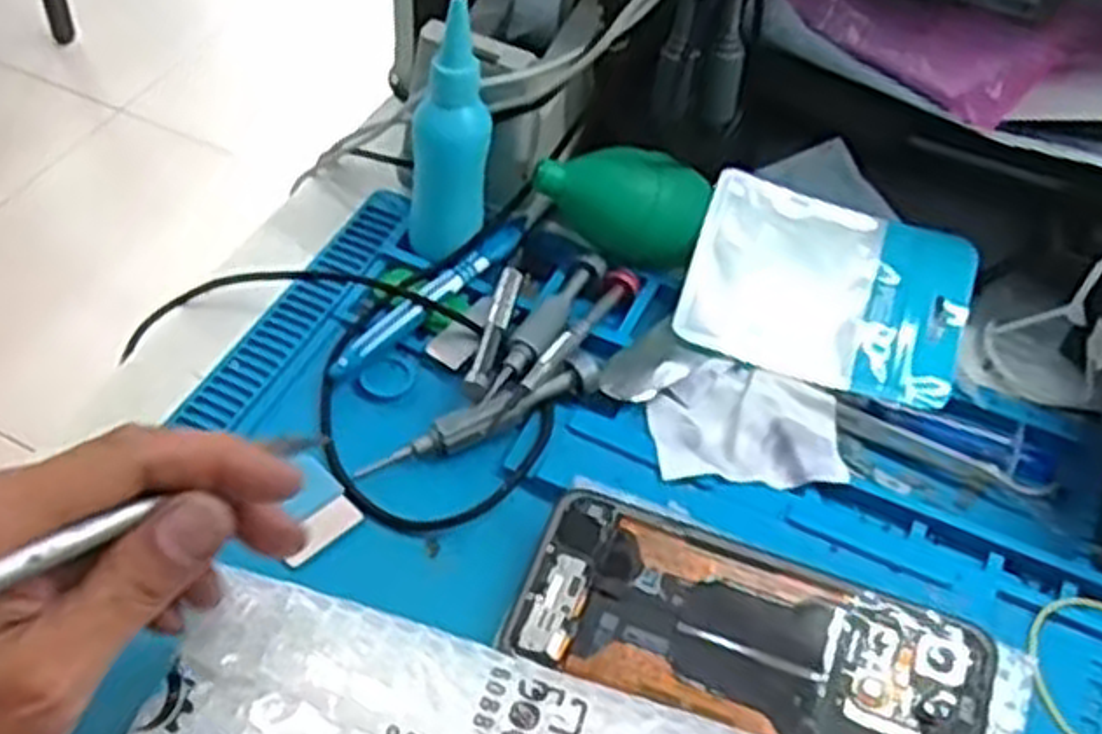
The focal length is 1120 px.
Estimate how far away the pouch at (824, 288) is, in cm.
49.6
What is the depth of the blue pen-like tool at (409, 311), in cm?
50.7
